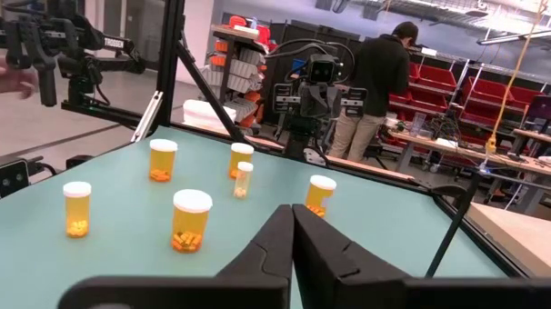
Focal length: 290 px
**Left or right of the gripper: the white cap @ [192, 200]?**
That's left.

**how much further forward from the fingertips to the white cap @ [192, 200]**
213 mm in the pointing direction.

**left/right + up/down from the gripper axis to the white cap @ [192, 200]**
It's 92 mm left and 105 mm down.

